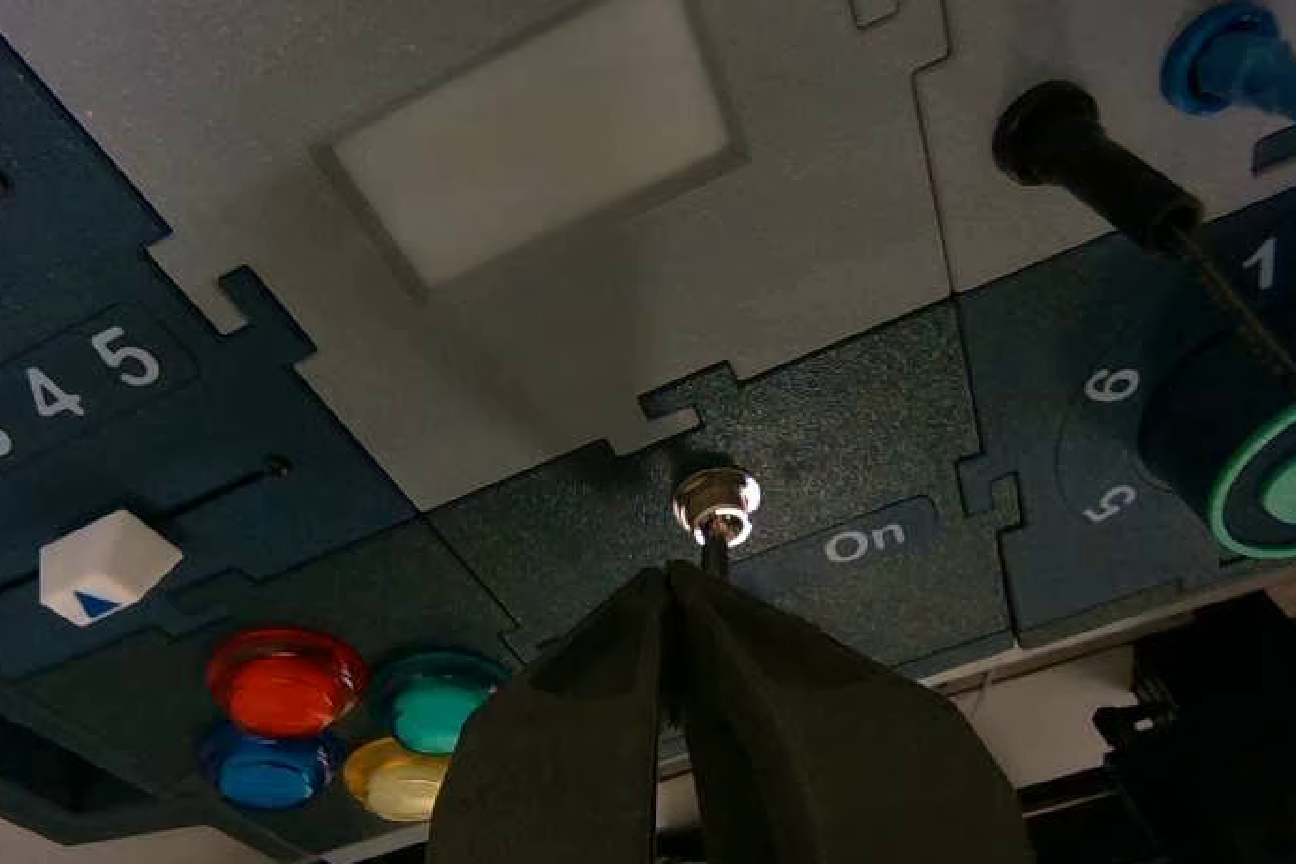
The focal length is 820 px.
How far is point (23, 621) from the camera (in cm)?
15.7
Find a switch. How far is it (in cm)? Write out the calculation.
Position in the image: (105, 563)
Endpoints: (86, 527), (126, 607)
Span in pixels = √((126 − 86)² + (607 − 527)²) = 89 px
Actual span ≈ 1.5 cm
Depth = focal length × actual span ÷ span in pixels = 820 × 1.5 ÷ 89 = 13.8 cm
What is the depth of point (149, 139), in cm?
10.3
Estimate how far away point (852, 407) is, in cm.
14.2
